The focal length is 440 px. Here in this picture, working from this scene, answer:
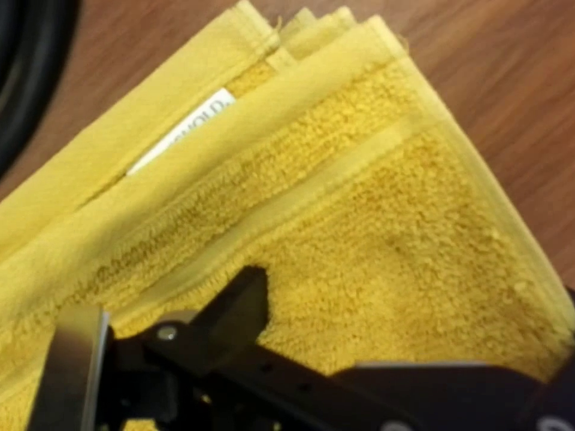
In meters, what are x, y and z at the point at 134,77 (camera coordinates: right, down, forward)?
(-0.062, -0.056, 0.178)

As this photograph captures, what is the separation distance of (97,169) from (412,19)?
0.130m

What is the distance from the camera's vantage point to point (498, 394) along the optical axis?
8.6cm

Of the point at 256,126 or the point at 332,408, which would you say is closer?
the point at 332,408

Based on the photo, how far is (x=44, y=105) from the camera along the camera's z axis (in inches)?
7.16

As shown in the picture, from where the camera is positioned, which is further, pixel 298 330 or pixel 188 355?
pixel 298 330

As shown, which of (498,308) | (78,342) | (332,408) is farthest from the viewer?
(498,308)

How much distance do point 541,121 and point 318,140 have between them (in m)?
0.088

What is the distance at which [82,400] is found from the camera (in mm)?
84

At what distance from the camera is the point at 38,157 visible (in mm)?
183

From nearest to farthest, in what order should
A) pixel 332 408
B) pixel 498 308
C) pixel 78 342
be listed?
pixel 332 408 → pixel 78 342 → pixel 498 308

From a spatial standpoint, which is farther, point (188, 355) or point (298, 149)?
point (298, 149)

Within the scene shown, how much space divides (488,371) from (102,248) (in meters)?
0.131

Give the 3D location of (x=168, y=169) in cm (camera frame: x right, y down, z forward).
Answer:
(-4.2, -1.6, 15.4)

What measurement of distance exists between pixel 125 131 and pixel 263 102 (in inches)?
2.07

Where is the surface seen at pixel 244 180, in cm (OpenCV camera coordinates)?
(-1.5, -1.2, 15.3)

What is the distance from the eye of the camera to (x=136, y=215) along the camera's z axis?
157mm

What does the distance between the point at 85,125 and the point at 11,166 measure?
0.119 feet

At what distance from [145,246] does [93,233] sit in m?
0.019

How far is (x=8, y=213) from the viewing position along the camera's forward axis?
17.1 cm

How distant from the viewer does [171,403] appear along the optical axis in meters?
0.112

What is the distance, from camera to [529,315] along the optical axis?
134 mm

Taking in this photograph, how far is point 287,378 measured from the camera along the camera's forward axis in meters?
0.084
